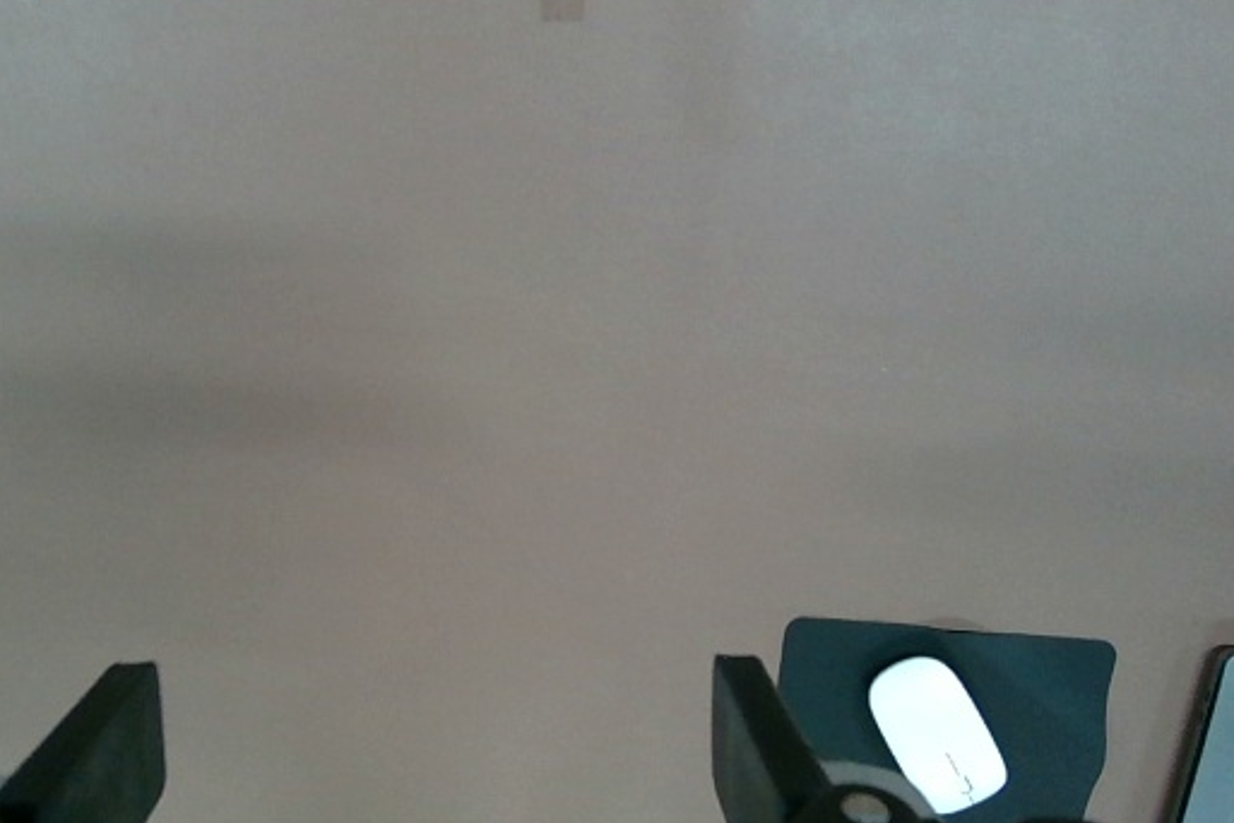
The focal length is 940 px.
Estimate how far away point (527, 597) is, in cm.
57.7
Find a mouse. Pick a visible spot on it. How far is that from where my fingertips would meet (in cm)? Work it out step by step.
Where the fingertips would meet: at (442, 675), depth ≈ 16.4 cm
Mouse: at (934, 735), depth ≈ 56.1 cm
Ahead = object depth - fingertip depth = 56.1 - 16.4 = 39.7 cm
Right of the fingertips ≈ 27.3 cm
Down from the fingertips ≈ 18.7 cm
Distance = √(ahead² + right² + down²) = √(39.7² + 27.3² + 18.7²) = 51.7 cm
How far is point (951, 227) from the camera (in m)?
0.522
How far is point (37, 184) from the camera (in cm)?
53.1
